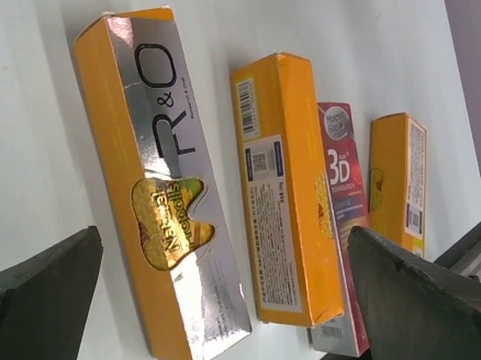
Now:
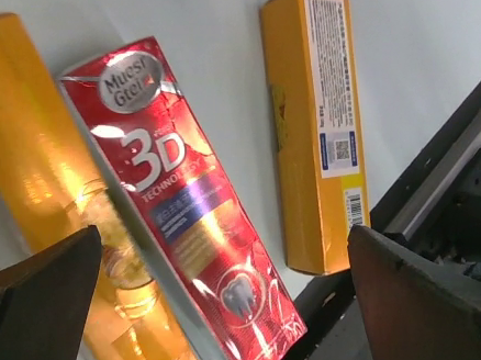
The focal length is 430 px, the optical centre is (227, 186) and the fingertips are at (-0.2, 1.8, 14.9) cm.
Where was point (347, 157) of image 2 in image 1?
[417, 226]
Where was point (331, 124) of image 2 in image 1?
[412, 200]
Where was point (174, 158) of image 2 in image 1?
[344, 176]
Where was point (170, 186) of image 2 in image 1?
[341, 191]
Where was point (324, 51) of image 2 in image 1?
[414, 155]
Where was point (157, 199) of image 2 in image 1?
[336, 194]
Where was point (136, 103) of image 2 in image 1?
[335, 135]
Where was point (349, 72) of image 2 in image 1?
[423, 175]
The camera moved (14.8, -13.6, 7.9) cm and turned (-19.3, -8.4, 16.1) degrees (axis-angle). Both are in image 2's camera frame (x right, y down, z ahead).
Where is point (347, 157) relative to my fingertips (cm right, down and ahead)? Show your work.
In image 1: (417, 226)
Lens distortion: small
Without the rotation = (417, 226) rotated by (19.3, 8.4, -16.1) degrees = (492, 5)
Shift in y = 5 - 157 = -152 px
Pixels from centre = 5 - 186 = -181 px
Depth = (focal length × move down - pixels from centre × move ahead) / shift = (430 × (-13.6) - (-181) × 7.9) / (-152) = (-5848 - (-1429.9)) / (-152) = -4418.1 / (-152) = 29.1 cm
Right of the camera = (x - centre x) × depth / focal length = (347 - 227) × 29.1 / 430 = 8.1 cm
Down from the camera = (y - centre y) × depth / focal length = (157 - 186) × 29.1 / 430 = -2.0 cm
Offset = (right, down, depth) - fingertips = (8.1, -2.0, 29.1) - (-0.2, 1.8, 14.9) = (8.3, -3.8, 14.2) cm
Between the fingers? no
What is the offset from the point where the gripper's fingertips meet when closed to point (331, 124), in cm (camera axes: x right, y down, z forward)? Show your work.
In image 1: (412, 200)
Lens distortion: small
Without the rotation = (412, 200) rotated by (19.3, 8.4, -16.1) degrees = (483, -24)
Shift in x = 483 - 331 = 152 px
Pixels from centre = 483 - 227 = 256 px
Depth = (focal length × move right - pixels from centre × move ahead) / shift = (430 × 14.8 - 256 × 7.9) / 152 = (6364 - 2022.4) / 152 = 4341.6 / 152 = 28.6 cm
Right of the camera = (x - centre x) × depth / focal length = (331 - 227) × 28.6 / 430 = 6.9 cm
Down from the camera = (y - centre y) × depth / focal length = (124 - 186) × 28.6 / 430 = -4.1 cm
Offset = (right, down, depth) - fingertips = (6.9, -4.1, 28.6) - (-0.2, 1.8, 14.9) = (7.1, -5.9, 13.7) cm
Between the fingers? no
